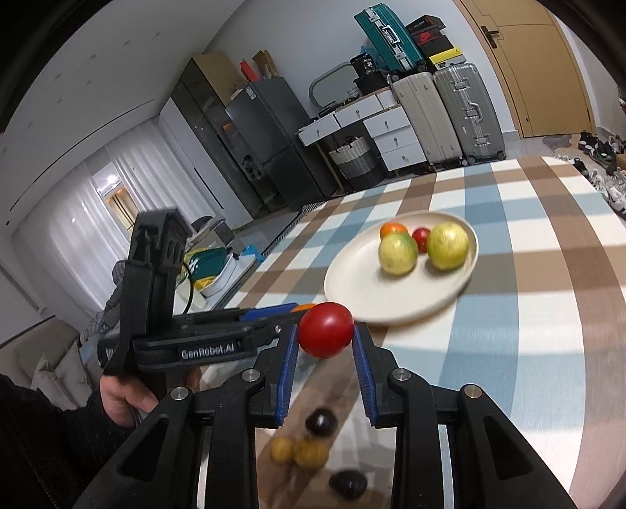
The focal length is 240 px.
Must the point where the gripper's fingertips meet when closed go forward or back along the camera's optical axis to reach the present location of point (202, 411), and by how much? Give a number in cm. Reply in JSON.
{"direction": "back", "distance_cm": 6.6}

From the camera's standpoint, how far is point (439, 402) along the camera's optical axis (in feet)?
0.219

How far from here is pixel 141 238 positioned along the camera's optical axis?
12.7cm

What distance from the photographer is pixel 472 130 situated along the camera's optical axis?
3.983 feet

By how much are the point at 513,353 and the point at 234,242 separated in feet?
6.859

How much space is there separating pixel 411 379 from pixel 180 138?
3.842 meters

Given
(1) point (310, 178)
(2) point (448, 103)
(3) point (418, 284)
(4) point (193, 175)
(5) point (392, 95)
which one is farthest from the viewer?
(4) point (193, 175)

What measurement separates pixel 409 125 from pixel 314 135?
0.817m

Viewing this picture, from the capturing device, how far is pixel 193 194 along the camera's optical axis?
3227mm

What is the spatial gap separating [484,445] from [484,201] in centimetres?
37.3

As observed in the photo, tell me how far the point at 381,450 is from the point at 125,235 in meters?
3.876

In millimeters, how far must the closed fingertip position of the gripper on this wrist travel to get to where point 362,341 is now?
30

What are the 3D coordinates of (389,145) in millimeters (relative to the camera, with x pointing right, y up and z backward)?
(513, 994, -1661)

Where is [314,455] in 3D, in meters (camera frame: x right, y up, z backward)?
(-0.007, -0.138, -0.141)

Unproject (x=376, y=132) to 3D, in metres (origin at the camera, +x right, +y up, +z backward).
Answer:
(0.405, 1.087, -1.624)

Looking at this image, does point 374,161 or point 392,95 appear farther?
point 374,161

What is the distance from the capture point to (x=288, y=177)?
232.0 centimetres

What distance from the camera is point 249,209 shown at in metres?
3.173

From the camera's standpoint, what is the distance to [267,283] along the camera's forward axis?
18.36 inches

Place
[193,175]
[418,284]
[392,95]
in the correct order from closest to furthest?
[418,284], [392,95], [193,175]

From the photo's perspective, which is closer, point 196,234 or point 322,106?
point 196,234

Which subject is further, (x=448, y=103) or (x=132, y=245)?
(x=448, y=103)

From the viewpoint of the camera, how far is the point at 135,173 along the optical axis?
2466 mm

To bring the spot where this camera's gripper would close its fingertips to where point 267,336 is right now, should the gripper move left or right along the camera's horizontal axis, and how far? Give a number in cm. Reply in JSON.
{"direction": "left", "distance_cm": 4.1}

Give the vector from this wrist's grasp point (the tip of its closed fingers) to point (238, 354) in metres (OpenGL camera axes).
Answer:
(-0.055, -0.016, -0.010)

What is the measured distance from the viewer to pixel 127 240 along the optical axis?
2571mm

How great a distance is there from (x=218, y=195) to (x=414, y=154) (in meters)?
2.784
